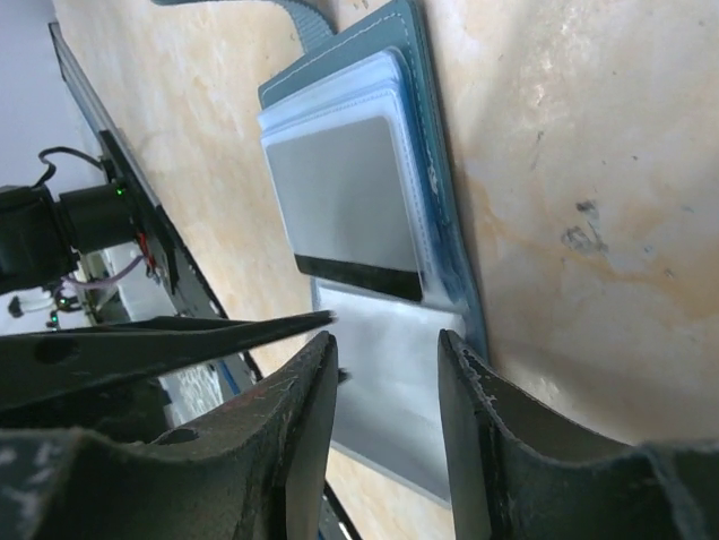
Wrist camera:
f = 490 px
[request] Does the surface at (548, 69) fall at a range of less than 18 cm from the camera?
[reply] Yes.
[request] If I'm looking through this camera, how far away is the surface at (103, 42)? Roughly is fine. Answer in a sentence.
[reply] The surface at (103, 42) lies at roughly 44 cm from the camera.
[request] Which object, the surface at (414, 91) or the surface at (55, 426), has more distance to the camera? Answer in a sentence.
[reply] Of the surface at (414, 91) and the surface at (55, 426), the one with the larger depth is the surface at (55, 426).
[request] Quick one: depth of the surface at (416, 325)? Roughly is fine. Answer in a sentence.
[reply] In this image, the depth of the surface at (416, 325) is roughly 15 cm.
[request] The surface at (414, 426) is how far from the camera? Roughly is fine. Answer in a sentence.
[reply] The surface at (414, 426) appears at a camera distance of 18 cm.
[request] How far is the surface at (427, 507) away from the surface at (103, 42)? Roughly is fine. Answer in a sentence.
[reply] The direct distance between the surface at (427, 507) and the surface at (103, 42) works out to 45 cm.
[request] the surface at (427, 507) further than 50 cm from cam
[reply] No.
